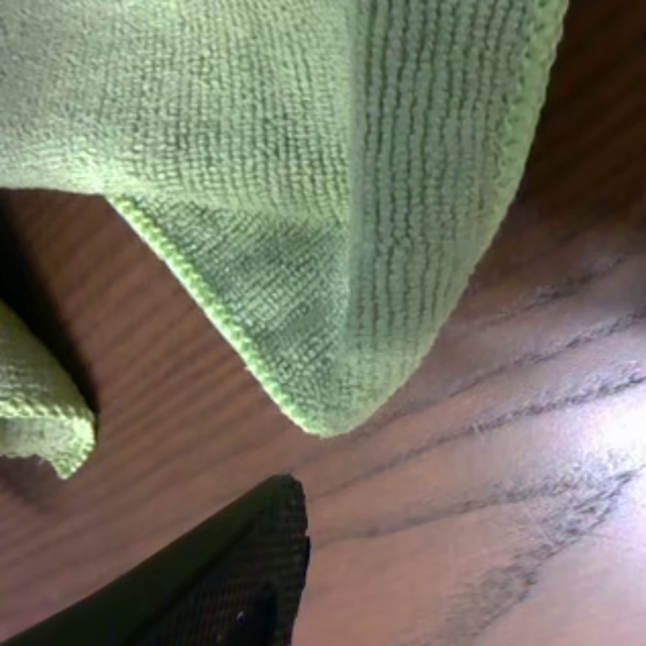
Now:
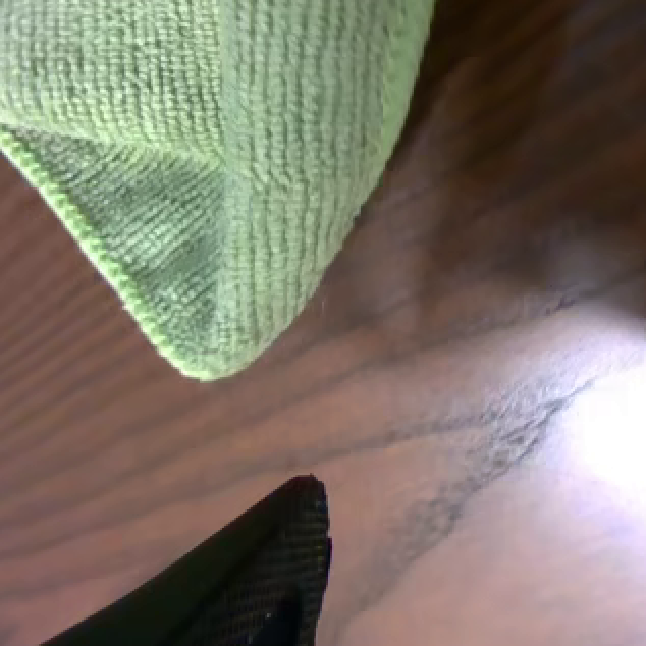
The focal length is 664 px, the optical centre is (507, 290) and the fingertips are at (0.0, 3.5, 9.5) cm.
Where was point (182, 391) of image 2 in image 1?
[272, 462]
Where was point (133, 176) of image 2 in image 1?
[251, 244]
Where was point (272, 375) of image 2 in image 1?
[356, 447]
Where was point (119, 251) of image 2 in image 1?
[240, 315]
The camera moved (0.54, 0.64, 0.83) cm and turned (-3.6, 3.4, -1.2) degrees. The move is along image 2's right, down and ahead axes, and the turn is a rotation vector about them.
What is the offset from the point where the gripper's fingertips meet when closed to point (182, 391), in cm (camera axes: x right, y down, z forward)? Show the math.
Same point in image 1: (272, 462)
Lens distortion: small
Corrected for the turn = (272, 462) rotated by (3.6, -3.4, 1.2) degrees = (227, 416)
Parallax in x = 227 - 182 = 45 px
Pixels from centre = 227 - 507 = -280 px
Depth = (focal length * move right - pixels from centre * move ahead) / parallax = (664 * 0.54 - (-280) * 0.83) / 45 = (358.56 - (-232.4)) / 45 = 590.96 / 45 = 13.1 cm
Right of the camera = (x - centre x) * depth / focal length = (182 - 507) * 13.1 / 664 = -6.4 cm
Down from the camera = (y - centre y) * depth / focal length = (391 - 290) * 13.1 / 664 = 2.0 cm
From the fingertips = (right, down, depth) - fingertips = (-6.4, 2.0, 13.1) - (0.0, 3.5, 9.5) = (-6.4, -1.5, 3.6) cm
Would closing now pinch that exact spot? no
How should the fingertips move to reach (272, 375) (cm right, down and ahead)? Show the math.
Same point in image 1: (356, 447)
Lens distortion: small
Corrected for the turn = (356, 447) rotated by (3.6, -3.4, 1.2) degrees = (313, 402)
Parallax in x = 313 - 272 = 41 px
Pixels from centre = 313 - 507 = -194 px
Depth = (focal length * move right - pixels from centre * move ahead) / parallax = (664 * 0.54 - (-194) * 0.83) / 41 = (358.56 - (-161.02)) / 41 = 519.58 / 41 = 12.7 cm
Right of the camera = (x - centre x) * depth / focal length = (272 - 507) * 12.7 / 664 = -4.5 cm
Down from the camera = (y - centre y) * depth / focal length = (375 - 290) * 12.7 / 664 = 1.6 cm
From the fingertips = (right, down, depth) - fingertips = (-4.5, 1.6, 12.7) - (0.0, 3.5, 9.5) = (-4.5, -1.9, 3.2) cm
Would closing now pinch that exact spot? no
